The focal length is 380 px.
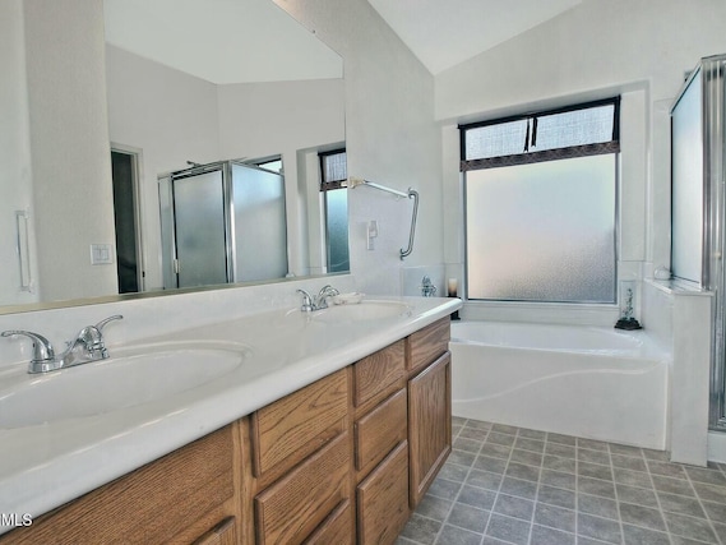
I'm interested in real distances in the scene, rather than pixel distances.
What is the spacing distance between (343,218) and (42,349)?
57.8 inches

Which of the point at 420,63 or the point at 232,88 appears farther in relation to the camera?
the point at 420,63

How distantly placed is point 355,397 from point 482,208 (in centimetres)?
283

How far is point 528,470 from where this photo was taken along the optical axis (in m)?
1.92

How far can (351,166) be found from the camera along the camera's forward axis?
6.83 feet

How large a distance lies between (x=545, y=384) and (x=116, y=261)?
2.32 m

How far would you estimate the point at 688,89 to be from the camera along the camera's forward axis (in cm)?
230

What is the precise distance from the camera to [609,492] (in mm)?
1734

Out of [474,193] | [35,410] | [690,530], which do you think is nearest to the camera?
[35,410]

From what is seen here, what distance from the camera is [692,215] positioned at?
227 centimetres

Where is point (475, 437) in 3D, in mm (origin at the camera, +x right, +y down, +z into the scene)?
(655, 967, 2282)

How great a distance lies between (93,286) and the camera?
3.10 ft

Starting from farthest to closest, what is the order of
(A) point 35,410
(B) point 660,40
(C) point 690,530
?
(B) point 660,40, (C) point 690,530, (A) point 35,410

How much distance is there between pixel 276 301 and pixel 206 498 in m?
1.00

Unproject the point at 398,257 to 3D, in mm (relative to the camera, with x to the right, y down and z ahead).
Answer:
(244, -106, 2673)

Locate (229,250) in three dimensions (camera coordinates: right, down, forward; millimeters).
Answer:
(-489, -79, 1376)

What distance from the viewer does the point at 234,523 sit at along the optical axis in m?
0.63

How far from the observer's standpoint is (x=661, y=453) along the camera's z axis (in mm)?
2073

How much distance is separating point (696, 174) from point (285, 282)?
232 centimetres

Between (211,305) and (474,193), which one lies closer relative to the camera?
(211,305)

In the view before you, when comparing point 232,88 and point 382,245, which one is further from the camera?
point 382,245

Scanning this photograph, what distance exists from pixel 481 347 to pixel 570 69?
2.16 m

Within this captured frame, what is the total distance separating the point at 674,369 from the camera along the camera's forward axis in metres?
2.00
